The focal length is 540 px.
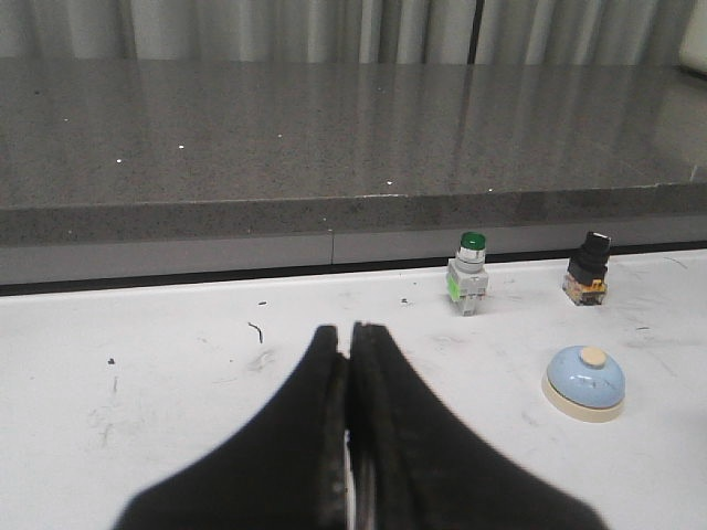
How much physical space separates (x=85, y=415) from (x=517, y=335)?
0.378 m

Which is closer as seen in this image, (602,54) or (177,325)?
(177,325)

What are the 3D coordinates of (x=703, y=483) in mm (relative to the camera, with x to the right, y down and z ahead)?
(247, 172, 385)

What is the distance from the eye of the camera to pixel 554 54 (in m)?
1.221

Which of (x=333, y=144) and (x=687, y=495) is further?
(x=333, y=144)

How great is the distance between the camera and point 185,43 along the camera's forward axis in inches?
42.70

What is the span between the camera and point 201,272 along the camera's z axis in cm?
58.3

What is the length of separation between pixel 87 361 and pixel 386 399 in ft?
1.475

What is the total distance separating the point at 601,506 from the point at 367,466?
354mm

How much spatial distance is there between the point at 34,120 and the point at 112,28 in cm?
42.8

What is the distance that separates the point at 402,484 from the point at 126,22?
118.0 cm

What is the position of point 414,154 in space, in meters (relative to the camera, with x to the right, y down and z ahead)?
(0.074, -0.106, 0.668)

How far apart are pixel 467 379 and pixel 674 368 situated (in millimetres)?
191

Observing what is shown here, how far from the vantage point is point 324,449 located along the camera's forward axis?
7.1 centimetres

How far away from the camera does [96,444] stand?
392 millimetres

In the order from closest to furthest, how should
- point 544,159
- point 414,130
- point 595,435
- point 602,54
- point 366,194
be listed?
point 595,435 → point 366,194 → point 544,159 → point 414,130 → point 602,54

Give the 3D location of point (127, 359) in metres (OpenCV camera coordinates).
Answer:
(-0.195, 0.102, 0.469)

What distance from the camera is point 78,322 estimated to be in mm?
508

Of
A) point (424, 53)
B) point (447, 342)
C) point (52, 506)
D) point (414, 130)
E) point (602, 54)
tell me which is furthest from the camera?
point (602, 54)

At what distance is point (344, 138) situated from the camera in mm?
709

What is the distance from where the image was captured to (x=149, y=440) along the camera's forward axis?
0.397 meters

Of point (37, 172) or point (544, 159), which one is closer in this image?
point (37, 172)

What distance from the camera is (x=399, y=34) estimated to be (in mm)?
1126
